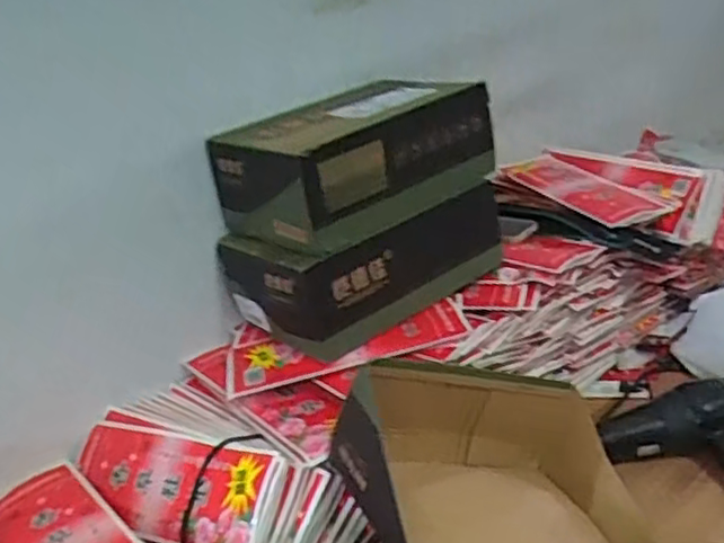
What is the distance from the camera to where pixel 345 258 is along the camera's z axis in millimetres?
846

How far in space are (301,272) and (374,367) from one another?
0.141 m

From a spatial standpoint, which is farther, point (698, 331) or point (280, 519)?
point (698, 331)

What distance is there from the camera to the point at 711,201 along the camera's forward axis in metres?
1.239

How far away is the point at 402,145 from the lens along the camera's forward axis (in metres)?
0.887

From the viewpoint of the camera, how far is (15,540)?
805mm

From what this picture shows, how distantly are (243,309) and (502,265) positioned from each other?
35.9 centimetres

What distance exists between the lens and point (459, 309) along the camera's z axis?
0.945 metres

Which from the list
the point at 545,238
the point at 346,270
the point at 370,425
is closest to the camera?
the point at 370,425

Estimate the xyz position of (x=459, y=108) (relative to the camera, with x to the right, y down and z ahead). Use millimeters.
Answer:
(122, -204, 922)

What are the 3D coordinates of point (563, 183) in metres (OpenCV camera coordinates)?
(0.333, -0.146, 1.219)

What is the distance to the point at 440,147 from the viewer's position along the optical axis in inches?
36.16

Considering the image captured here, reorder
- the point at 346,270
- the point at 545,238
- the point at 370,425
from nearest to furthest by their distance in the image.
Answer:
the point at 370,425 → the point at 346,270 → the point at 545,238

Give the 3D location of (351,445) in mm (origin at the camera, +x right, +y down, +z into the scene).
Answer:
(-11, 172, 729)

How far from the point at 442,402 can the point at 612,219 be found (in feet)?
1.360

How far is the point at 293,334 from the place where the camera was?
90.7 centimetres

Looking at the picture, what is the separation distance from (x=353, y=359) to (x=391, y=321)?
0.253ft

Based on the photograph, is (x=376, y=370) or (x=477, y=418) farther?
(x=477, y=418)

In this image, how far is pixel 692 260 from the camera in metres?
1.228

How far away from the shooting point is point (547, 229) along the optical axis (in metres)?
1.098

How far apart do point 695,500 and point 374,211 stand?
1.765ft

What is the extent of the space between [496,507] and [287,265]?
345 millimetres

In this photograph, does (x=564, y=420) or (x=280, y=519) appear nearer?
(x=280, y=519)
